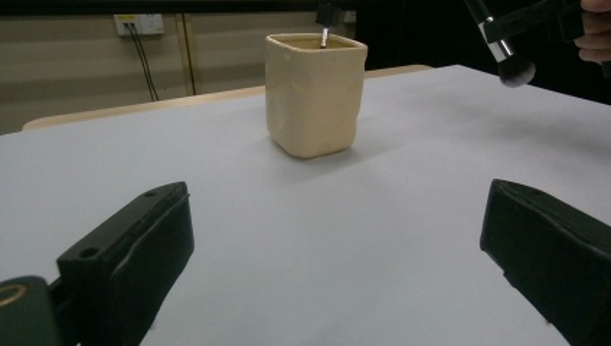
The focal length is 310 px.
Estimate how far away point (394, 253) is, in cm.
22.2
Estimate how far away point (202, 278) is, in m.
0.196
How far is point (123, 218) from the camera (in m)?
0.071
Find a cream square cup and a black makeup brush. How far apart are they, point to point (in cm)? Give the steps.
Cream square cup: pixel (314, 75), depth ≈ 27.1 cm
Black makeup brush: pixel (516, 68), depth ≈ 34.6 cm
Offset in the image plane ≈ 23.0 cm
Depth offset = 34.6 - 27.1 = 7.5 cm
Distance = √(offset in the image plane² + depth offset²) = √(23.0² + 7.5²) = 24.2 cm
